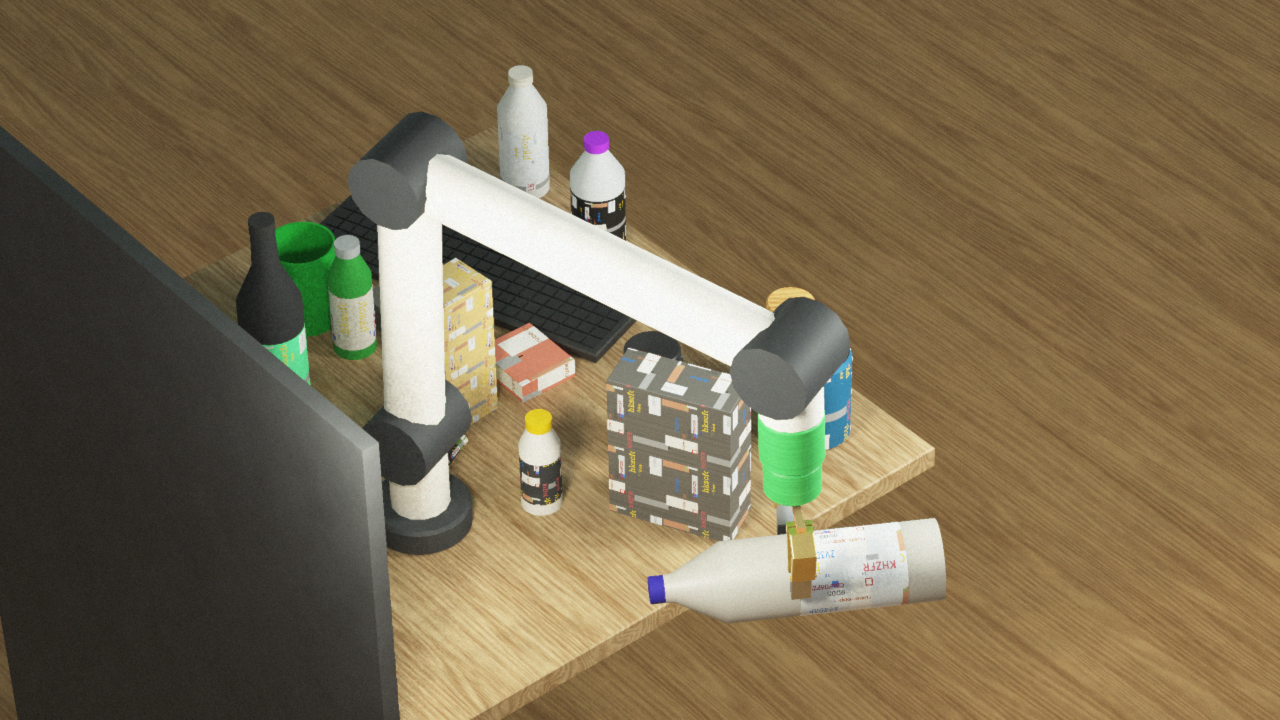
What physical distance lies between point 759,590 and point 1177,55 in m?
2.470

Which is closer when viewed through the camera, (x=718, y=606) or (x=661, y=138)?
(x=718, y=606)

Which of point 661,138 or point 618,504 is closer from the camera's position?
point 618,504

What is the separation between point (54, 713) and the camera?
4737 mm

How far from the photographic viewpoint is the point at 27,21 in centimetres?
632.0

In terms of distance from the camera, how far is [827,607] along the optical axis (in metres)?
3.990

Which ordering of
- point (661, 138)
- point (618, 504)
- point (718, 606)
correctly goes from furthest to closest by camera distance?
point (661, 138) → point (618, 504) → point (718, 606)

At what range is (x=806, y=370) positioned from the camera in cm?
377.8

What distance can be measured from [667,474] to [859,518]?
115.5cm

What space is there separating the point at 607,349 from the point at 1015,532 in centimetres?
101.5

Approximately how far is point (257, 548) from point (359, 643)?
0.182 meters

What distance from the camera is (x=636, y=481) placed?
4.250m

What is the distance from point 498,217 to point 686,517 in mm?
523

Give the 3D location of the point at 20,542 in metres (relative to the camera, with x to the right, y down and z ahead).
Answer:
(-0.750, 0.221, 4.569)

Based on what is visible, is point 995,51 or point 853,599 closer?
point 853,599

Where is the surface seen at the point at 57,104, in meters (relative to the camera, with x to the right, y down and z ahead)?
(-0.947, -0.415, 6.137)

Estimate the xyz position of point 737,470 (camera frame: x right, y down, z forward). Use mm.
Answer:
(109, 123, 4205)

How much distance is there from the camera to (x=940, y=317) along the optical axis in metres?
5.683

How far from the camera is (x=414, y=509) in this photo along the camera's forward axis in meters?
4.229

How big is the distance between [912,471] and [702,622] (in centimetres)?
87.6

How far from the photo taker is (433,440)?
415.3 cm

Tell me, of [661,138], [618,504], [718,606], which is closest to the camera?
[718,606]

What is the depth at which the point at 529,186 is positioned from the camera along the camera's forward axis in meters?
4.732
